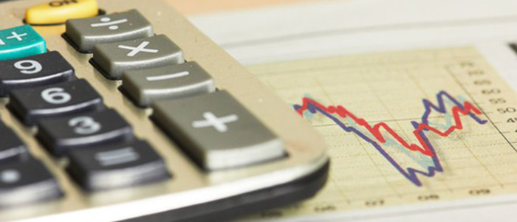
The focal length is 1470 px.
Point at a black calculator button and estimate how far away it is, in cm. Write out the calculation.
Location: (116, 166)
Edge pixels: (67, 169), (165, 164)
Apparent span = √((165 - 67)² + (169 - 164)²) = 98 px
Real span ≈ 1.3 cm
Distance = focal length · real span / apparent span = 1470 · 1.3 / 98 = 19.5 cm
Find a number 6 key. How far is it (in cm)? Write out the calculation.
Location: (54, 101)
Edge pixels: (7, 106), (100, 95)
Apparent span = √((100 - 7)² + (106 - 95)²) = 94 px
Real span ≈ 1.3 cm
Distance = focal length · real span / apparent span = 1470 · 1.3 / 94 = 20.3 cm
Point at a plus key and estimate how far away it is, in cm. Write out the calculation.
Location: (216, 130)
Edge pixels: (153, 107), (283, 154)
Apparent span = √((283 - 153)² + (154 - 107)²) = 138 px
Real span ≈ 1.9 cm
Distance = focal length · real span / apparent span = 1470 · 1.9 / 138 = 20.2 cm
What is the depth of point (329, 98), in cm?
25.6
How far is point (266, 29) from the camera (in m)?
0.296
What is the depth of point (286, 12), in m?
0.305
